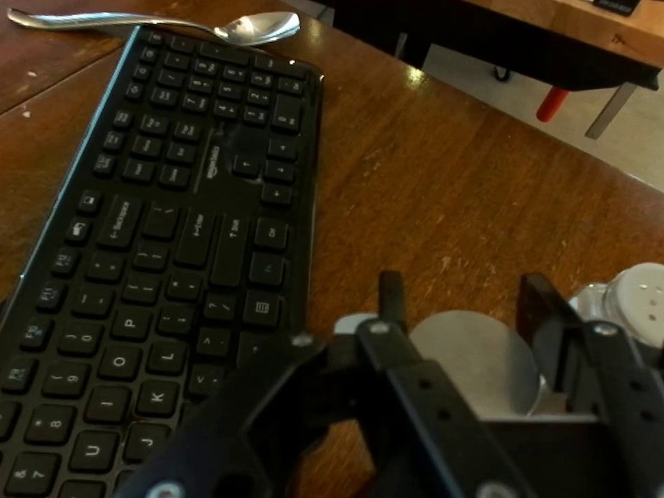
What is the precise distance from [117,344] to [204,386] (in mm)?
44

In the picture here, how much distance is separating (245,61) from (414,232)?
0.17 m

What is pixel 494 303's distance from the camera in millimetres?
302

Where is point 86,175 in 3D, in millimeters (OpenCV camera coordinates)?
(-133, -40, 287)

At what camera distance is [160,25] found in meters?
0.39

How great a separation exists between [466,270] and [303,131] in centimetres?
14.4

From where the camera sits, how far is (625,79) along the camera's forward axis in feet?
1.67

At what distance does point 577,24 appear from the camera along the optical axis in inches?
18.87

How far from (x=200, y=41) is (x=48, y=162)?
5.56 inches

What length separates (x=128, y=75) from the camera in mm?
339

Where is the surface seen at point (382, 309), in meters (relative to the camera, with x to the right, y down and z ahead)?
(0.014, 0.017, 0.138)

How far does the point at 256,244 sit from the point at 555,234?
0.673ft

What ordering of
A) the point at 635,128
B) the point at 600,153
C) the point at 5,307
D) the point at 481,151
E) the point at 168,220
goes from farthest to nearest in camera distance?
the point at 635,128, the point at 600,153, the point at 481,151, the point at 168,220, the point at 5,307

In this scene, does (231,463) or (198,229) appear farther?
(198,229)

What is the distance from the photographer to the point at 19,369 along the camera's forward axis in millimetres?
220

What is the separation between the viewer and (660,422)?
0.270 feet

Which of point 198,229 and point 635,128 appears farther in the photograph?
point 635,128

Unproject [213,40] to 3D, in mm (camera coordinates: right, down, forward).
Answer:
(-90, -160, 398)

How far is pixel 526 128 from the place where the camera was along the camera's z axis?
1.332 ft

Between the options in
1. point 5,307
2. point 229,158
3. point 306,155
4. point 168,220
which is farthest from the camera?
point 306,155

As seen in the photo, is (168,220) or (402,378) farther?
(168,220)

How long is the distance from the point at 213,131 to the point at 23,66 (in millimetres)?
147

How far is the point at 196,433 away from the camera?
0.09 meters
